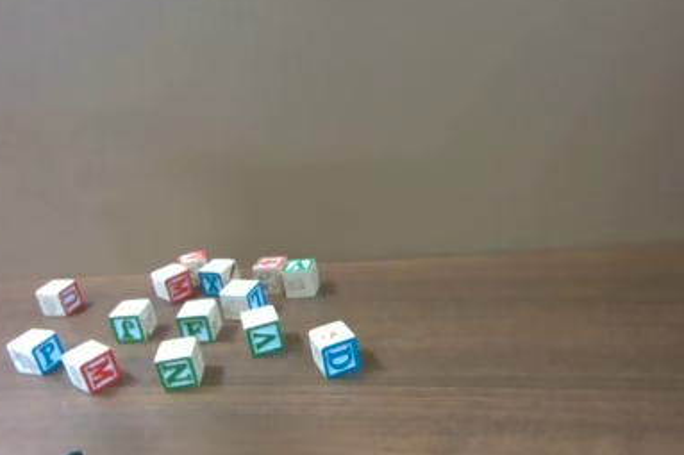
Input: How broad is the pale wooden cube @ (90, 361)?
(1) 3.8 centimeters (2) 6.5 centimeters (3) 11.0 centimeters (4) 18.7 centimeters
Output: 1
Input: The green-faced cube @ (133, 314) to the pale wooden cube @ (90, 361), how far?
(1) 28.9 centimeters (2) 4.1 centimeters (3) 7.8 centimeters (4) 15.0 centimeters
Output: 3
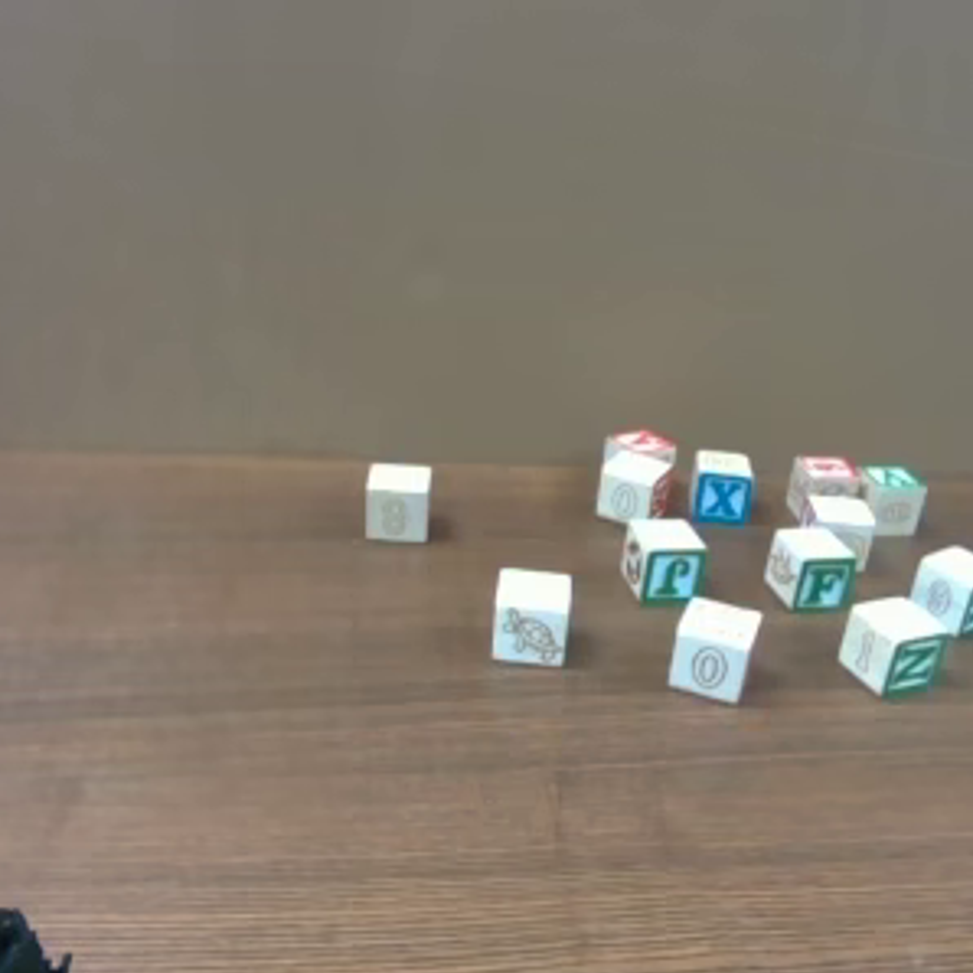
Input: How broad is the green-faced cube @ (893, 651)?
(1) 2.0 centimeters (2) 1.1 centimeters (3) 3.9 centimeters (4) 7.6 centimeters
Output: 3
